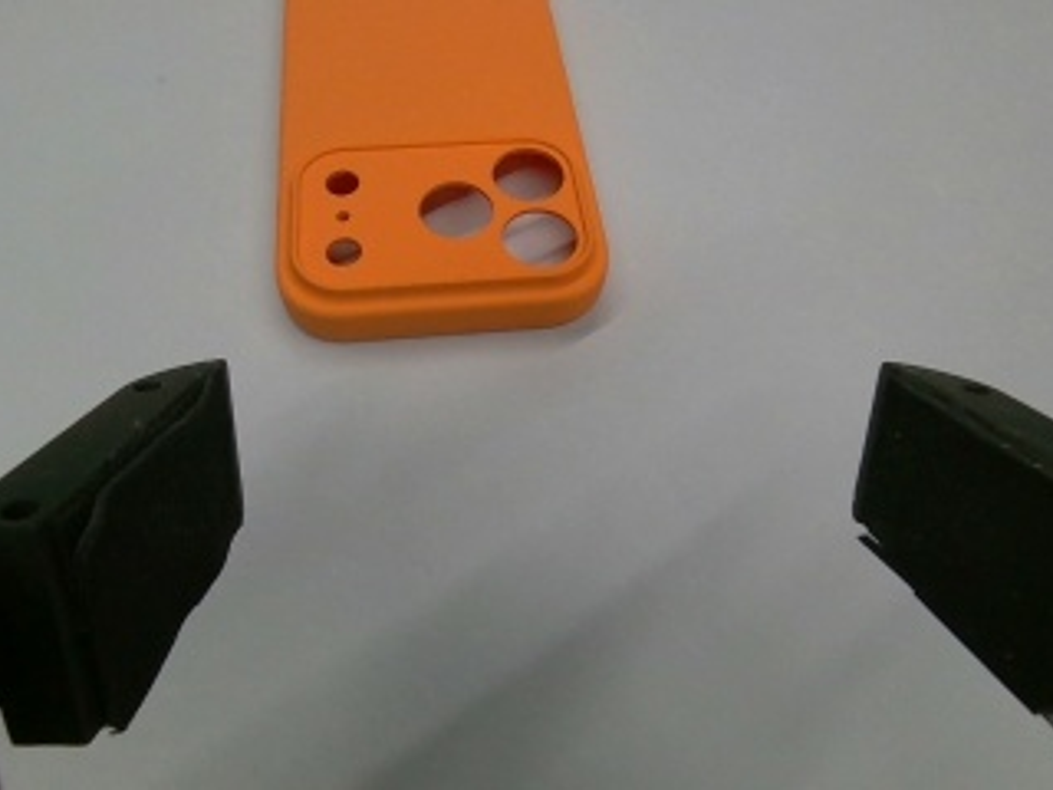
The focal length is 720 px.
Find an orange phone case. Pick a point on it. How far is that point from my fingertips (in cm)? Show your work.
Where the fingertips would meet: at (567, 408), depth ≈ 11.2 cm
Orange phone case: at (442, 235), depth ≈ 16.8 cm
Ahead = object depth - fingertip depth = 16.8 - 11.2 = 5.6 cm
Right of the fingertips ≈ -2.4 cm
Down from the fingertips ≈ -3.9 cm
Distance = sqrt(ahead^2 + right^2 + down^2) = sqrt(5.6^2 + (-2.4)^2 + (-3.9)^2) = 7.2 cm
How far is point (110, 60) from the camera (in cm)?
20.0
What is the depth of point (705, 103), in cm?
20.5
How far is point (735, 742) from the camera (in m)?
0.13
